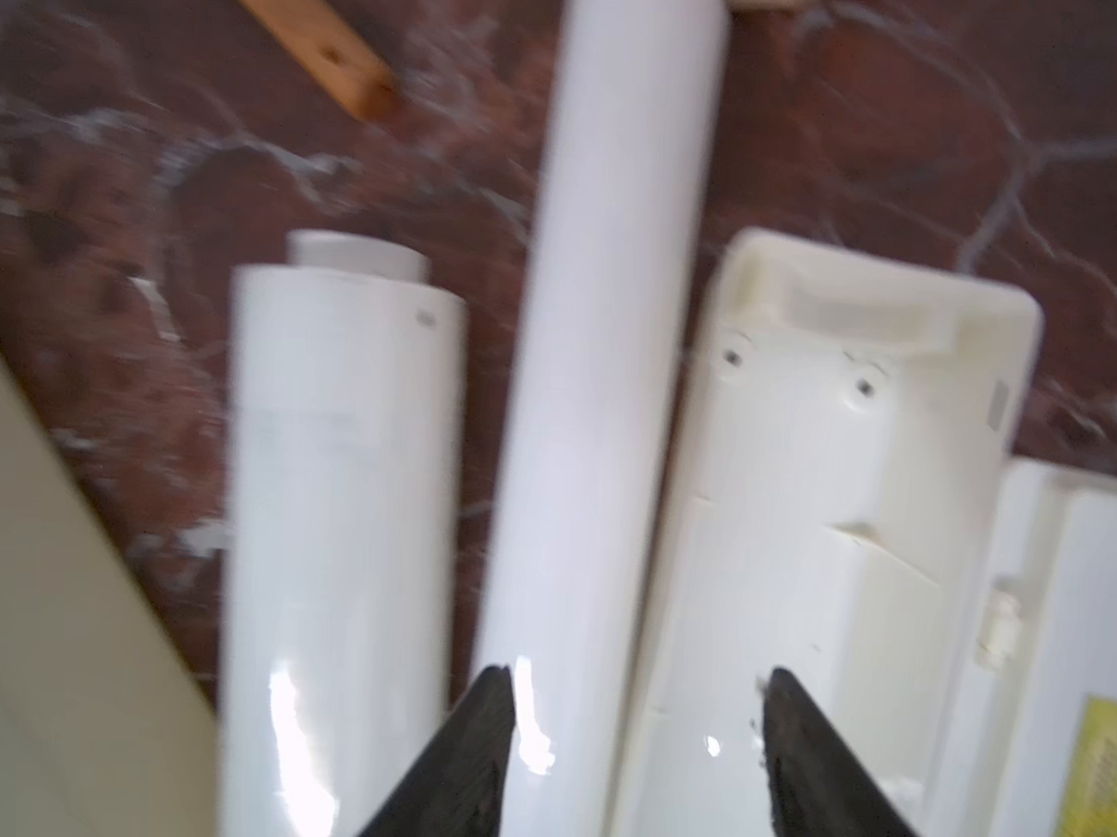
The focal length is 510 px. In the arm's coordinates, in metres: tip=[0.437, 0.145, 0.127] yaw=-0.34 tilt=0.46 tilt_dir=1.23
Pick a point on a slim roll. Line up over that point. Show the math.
Slim roll: at (612, 294)
Spot straight below the gripper: (635, 559)
Gap right in the image ≈ -0.008 m
Gap up in the image ≈ 0.081 m
Image right, in the arm's axes = (cos(yaw), sin(yaw)) = (cos(-0.34), sin(-0.34)) = (0.943, -0.333)
Image up, in the arm's axes = (-sin(yaw), cos(yaw)) = (0.333, 0.943)
Move = gap right · image right + gap up · image up = -0.008 · (0.943, -0.333) + 0.081 · (0.333, 0.943) = (0.019, 0.079) m
Goal = tip + move = (0.437, 0.145) + (0.019, 0.079) = (0.456, 0.224) m
Length of the move = √(0.019² + 0.079²) = 0.081 m
Lined up before the move (within 0.02 m)? 0.081 ≥ 0.02, so no
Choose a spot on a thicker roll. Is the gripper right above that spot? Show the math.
Thicker roll: at (345, 491)
Spot straight below the gripper: (635, 559)
Gap right in the image ≈ -0.089 m
Gap up in the image ≈ 0.023 m
Image right, in the arm's axes = (cos(yaw), sin(yaw)) = (cos(-0.34), sin(-0.34)) = (0.943, -0.333)
Image up, in the arm's axes = (-sin(yaw), cos(yaw)) = (0.333, 0.943)
Move = gap right · image right + gap up · image up = -0.089 · (0.943, -0.333) + 0.023 · (0.333, 0.943) = (-0.076, 0.051) m
Goal = tip + move = (0.437, 0.145) + (-0.076, 0.051) = (0.361, 0.196) m
Length of the move = √((-0.076)² + 0.051²) = 0.092 m
Lined up (within 0.02 m)? 0.092 ≥ 0.02, so no
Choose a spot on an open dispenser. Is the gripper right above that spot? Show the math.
Open dispenser: at (827, 491)
Spot straight below the gripper: (635, 559)
Gap right in the image ≈ 0.078 m
Gap up in the image ≈ 0.015 m
Image right, in the arm's axes = (cos(yaw), sin(yaw)) = (cos(-0.34), sin(-0.34)) = (0.943, -0.333)
Image up, in the arm's axes = (-sin(yaw), cos(yaw)) = (0.333, 0.943)
Move = gap right · image right + gap up · image up = 0.078 · (0.943, -0.333) + 0.015 · (0.333, 0.943) = (0.079, -0.012) m
Goal = tip + move = (0.437, 0.145) + (0.079, -0.012) = (0.516, 0.133) m
Length of the move = √(0.079² + (-0.012)²) = 0.080 m
Lined up (within 0.02 m)? 0.080 ≥ 0.02, so no
